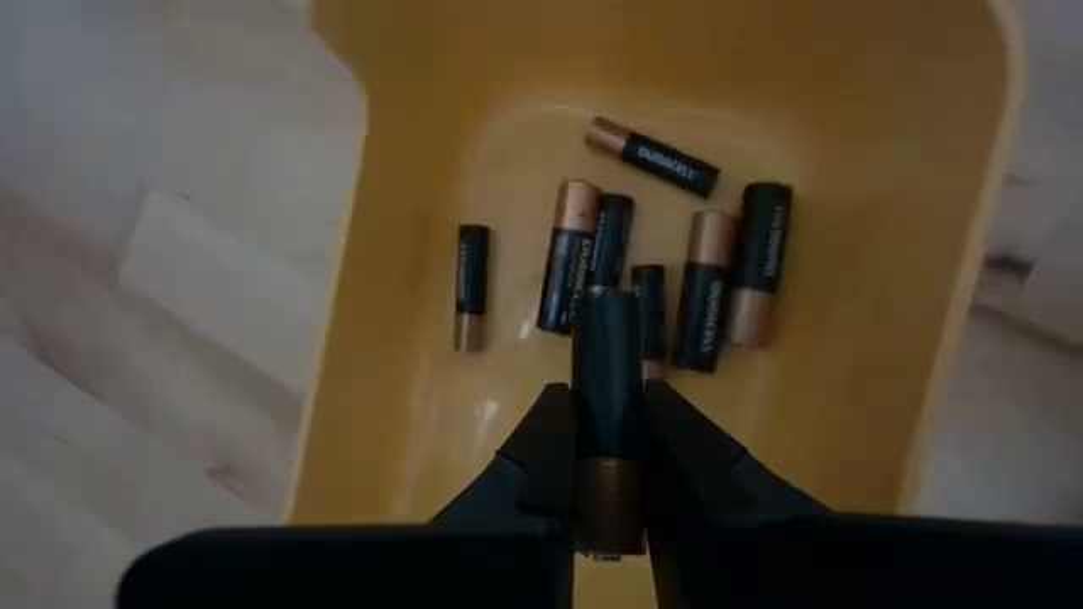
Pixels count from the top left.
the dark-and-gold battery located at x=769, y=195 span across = 0.014 meters.
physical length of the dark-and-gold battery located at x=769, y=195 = 0.048 meters.
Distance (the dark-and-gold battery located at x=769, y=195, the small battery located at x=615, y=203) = 0.046 meters.
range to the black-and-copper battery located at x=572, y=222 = 0.177 meters.
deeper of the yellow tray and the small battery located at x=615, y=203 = The small battery.
